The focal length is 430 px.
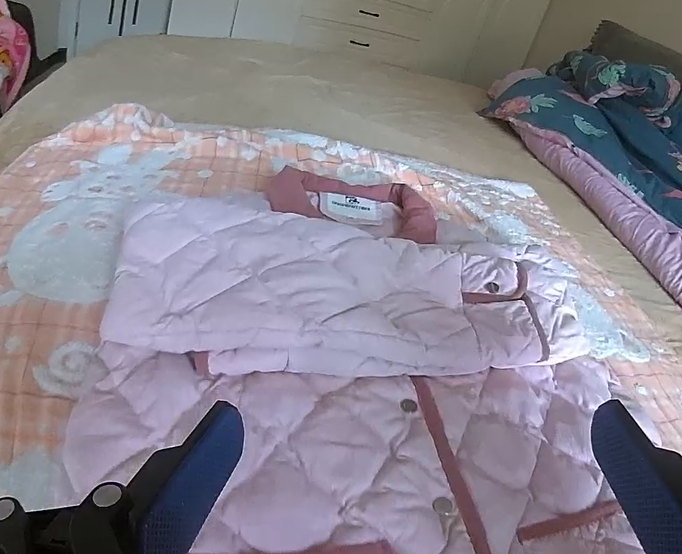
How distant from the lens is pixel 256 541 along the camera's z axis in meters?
0.23

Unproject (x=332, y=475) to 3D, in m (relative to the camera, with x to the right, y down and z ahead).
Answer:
(-0.010, 0.140, 0.283)

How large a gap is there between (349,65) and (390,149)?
791 mm

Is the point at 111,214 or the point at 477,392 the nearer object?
the point at 477,392

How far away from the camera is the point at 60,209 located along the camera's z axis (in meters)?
0.47

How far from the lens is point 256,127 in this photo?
794 millimetres

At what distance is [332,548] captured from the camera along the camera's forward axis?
0.774 feet

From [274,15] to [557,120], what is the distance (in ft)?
6.14

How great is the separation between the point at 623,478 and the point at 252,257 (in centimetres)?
34.7

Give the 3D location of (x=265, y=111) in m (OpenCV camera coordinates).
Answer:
(-0.173, -0.354, 0.872)

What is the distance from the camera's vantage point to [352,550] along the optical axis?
23.6 centimetres

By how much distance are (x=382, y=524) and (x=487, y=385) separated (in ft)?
0.61

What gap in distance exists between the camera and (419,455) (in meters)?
0.31

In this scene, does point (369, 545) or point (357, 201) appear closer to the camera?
point (369, 545)

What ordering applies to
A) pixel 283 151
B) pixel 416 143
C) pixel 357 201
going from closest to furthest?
1. pixel 357 201
2. pixel 283 151
3. pixel 416 143

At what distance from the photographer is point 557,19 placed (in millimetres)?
2230

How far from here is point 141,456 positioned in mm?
257

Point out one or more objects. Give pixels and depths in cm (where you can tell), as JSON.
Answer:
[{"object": "wide bed", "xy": [388, 76]}, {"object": "darker pink collar", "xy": [416, 212], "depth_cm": 57.9}, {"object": "quilted pink jacket", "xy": [360, 473], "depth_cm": 28.9}]
